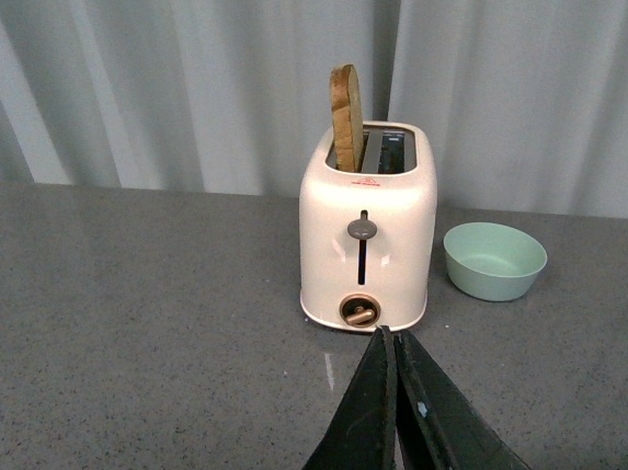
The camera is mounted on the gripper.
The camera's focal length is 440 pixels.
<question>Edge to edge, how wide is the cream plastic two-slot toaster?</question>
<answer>approximately 118 mm</answer>
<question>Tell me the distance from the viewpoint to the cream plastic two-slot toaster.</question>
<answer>approximately 356 mm</answer>
